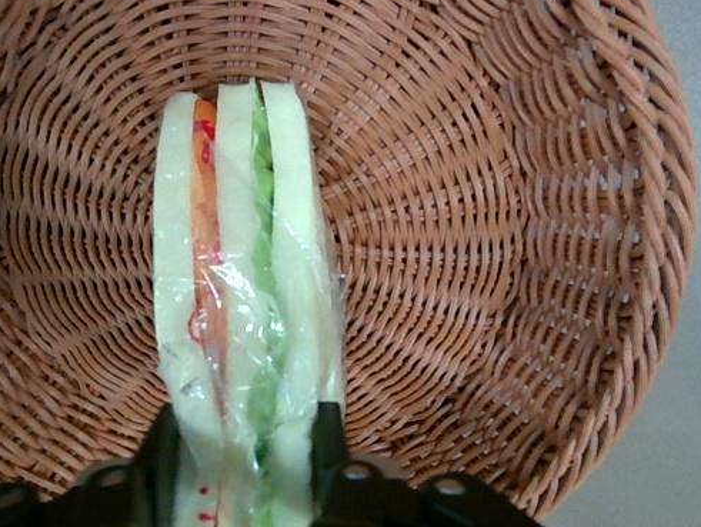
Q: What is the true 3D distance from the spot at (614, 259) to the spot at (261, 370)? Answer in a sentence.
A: Measured in 3D, the distance from the spot at (614, 259) to the spot at (261, 370) is 12.2 centimeters.
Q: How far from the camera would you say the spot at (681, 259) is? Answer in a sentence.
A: The camera depth at the spot at (681, 259) is 17.4 centimeters.
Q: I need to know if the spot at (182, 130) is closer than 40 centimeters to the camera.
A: Yes.
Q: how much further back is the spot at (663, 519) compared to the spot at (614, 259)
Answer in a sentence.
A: The additional distance from the camera to the spot at (663, 519), beyond the spot at (614, 259), is 10.2 centimeters.
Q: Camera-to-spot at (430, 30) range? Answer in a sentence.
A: The distance between the lens and the spot at (430, 30) is 19.4 centimeters.
